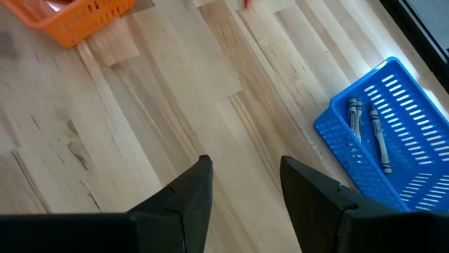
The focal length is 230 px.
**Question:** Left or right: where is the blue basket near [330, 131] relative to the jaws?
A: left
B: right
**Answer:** B

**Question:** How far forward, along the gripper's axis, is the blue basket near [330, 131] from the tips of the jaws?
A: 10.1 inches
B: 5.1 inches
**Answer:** B

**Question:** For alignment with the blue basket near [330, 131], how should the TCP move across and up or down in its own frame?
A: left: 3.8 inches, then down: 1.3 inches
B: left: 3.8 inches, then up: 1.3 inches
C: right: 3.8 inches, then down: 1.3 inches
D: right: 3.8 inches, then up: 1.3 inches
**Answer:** C

